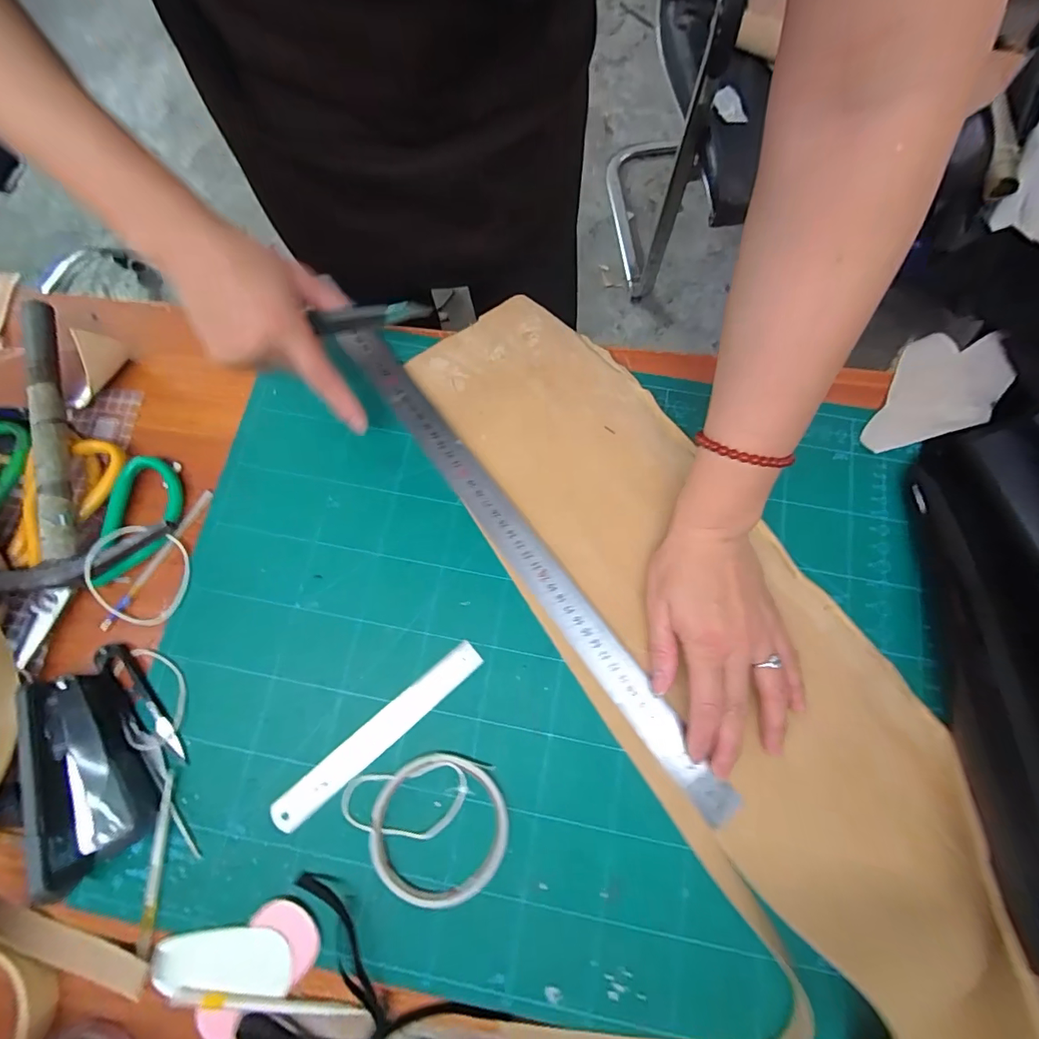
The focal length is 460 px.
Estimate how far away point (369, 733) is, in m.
0.317
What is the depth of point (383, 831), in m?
0.299
